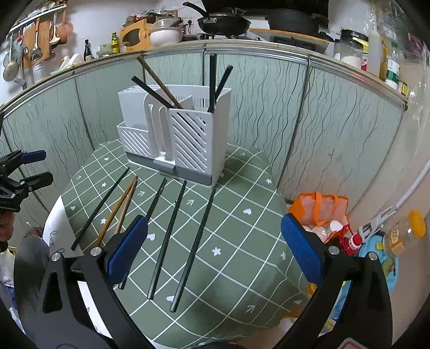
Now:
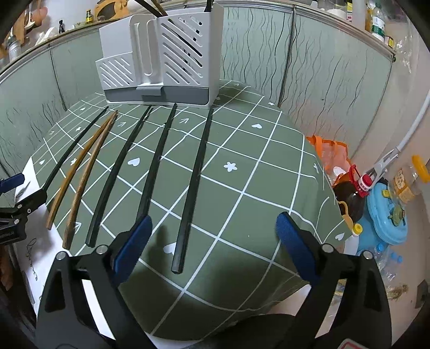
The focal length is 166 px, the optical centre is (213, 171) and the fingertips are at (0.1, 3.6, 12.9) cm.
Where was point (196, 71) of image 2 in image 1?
[201, 161]
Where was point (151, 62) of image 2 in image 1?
[164, 143]
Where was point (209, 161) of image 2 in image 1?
[202, 245]
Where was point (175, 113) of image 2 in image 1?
[184, 191]
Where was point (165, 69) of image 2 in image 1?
[176, 153]
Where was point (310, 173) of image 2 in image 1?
[274, 262]
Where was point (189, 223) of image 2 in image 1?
[183, 286]
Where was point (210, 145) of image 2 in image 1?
[206, 230]
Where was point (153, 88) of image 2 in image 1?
[167, 166]
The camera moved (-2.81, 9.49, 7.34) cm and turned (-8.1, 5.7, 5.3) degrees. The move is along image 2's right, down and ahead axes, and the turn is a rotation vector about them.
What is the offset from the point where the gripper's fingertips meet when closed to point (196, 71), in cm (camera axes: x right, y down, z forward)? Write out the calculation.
In image 1: (201, 161)
Lens distortion: too large to triangulate
Depth by eye ≈ 21.8 cm
Right of the camera ≈ -2.7 cm
Down from the camera ≈ -15.3 cm
From the fingertips = (right, down, depth) − fingertips = (-2.7, -15.3, 21.8) − (0.1, 3.6, 12.9) = (-2.8, -18.9, 8.9) cm
Would the fingertips close on that exact spot? no
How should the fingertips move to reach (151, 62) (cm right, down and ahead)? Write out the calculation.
In image 1: (164, 143)
Lens distortion: too large to triangulate
Depth by eye ≈ 21.5 cm
Right of the camera ≈ -10.2 cm
Down from the camera ≈ -18.1 cm
From the fingertips = (right, down, depth) − fingertips = (-10.2, -18.1, 21.5) − (0.1, 3.6, 12.9) = (-10.3, -21.7, 8.6) cm
Would the fingertips close on that exact spot? no
